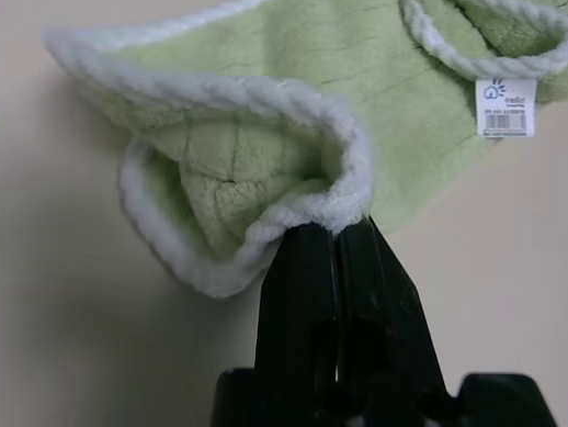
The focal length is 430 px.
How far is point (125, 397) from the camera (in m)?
0.13
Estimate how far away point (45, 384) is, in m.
0.12
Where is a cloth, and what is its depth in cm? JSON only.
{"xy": [306, 100], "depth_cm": 10.3}
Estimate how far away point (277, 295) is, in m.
0.08
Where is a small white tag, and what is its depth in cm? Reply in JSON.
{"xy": [503, 100], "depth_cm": 16.0}
